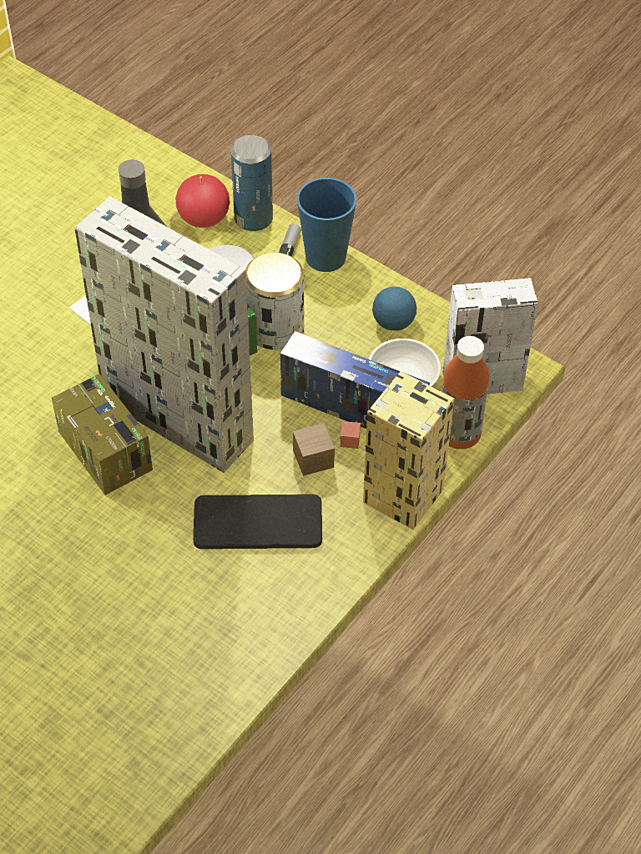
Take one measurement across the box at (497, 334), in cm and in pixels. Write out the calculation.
Real span ≈ 10.1 cm
Opposite edges: (447, 329), (531, 338)
Apparent span = √((531 − 447)² + (338 − 329)²) = 84 px
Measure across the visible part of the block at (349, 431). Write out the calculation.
Real span ≈ 3.2 cm
Opposite edges: (348, 447), (351, 422)
Apparent span = √((351 − 348)² + (447 − 422)²) = 25 px
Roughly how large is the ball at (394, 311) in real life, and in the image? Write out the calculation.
Real span ≈ 5.6 cm
Opposite edges: (394, 286), (394, 330)
Apparent span = 330 − 286 = 44 px
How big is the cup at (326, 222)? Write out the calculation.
Real span ≈ 12.4 cm
Opposite edges: (326, 178), (326, 271)
Apparent span = 271 − 178 = 93 px
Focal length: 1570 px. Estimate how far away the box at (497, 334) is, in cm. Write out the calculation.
Depth = focal length × real span / apparent span = 1570 × 10.1 / 84 = 188.8 cm
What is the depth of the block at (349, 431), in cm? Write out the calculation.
Depth = focal length × real span / apparent span = 1570 × 3.2 / 25 = 201.0 cm
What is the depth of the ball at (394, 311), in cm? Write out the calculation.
Depth = focal length × real span / apparent span = 1570 × 5.6 / 44 = 199.8 cm
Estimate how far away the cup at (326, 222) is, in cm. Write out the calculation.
Depth = focal length × real span / apparent span = 1570 × 12.4 / 93 = 209.3 cm
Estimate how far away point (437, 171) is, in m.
3.48
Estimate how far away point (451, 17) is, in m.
3.80
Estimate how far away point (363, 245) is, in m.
3.34
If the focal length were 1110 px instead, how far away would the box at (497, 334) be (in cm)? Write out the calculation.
Depth = focal length × real span / apparent span = 1110 × 10.1 / 84 = 133.5 cm
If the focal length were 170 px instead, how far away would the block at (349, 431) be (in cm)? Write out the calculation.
Depth = focal length × real span / apparent span = 170 × 3.2 / 25 = 21.8 cm
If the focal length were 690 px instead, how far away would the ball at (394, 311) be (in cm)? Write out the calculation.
Depth = focal length × real span / apparent span = 690 × 5.6 / 44 = 87.8 cm
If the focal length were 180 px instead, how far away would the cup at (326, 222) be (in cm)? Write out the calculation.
Depth = focal length × real span / apparent span = 180 × 12.4 / 93 = 24.0 cm
